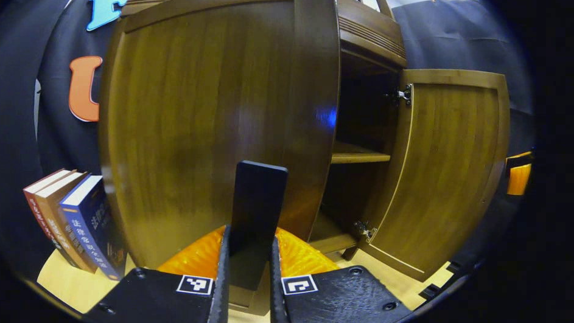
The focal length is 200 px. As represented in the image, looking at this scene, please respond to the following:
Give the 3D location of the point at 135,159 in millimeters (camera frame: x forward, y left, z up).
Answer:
(180, 178, -2)

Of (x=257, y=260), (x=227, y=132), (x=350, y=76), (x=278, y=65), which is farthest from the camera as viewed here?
(x=350, y=76)

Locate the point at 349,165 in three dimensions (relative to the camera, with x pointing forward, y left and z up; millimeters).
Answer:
(526, -176, -14)

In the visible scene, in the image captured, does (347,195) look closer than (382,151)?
No

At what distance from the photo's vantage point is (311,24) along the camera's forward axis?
4.63 inches

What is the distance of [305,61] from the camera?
129 mm

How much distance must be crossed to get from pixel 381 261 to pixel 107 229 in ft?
2.115

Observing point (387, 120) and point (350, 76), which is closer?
point (387, 120)

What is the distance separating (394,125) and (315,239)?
363mm

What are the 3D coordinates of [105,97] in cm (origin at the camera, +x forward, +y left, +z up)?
(14.8, 21.9, 8.6)

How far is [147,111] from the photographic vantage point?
160 mm

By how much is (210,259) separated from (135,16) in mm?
303

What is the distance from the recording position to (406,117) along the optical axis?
1.118ft

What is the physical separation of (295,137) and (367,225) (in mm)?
405

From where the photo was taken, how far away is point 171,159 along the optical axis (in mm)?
176

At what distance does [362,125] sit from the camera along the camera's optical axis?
1.558 ft

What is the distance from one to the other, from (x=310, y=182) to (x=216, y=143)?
9.1cm

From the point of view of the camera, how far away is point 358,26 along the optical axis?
259 mm

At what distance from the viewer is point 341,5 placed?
0.235 meters

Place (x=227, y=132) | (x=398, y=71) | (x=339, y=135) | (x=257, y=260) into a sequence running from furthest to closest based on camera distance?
(x=339, y=135)
(x=398, y=71)
(x=227, y=132)
(x=257, y=260)

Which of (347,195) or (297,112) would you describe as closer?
(297,112)

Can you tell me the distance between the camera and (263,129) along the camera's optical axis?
5.89 inches

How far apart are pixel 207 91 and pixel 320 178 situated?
0.427 feet
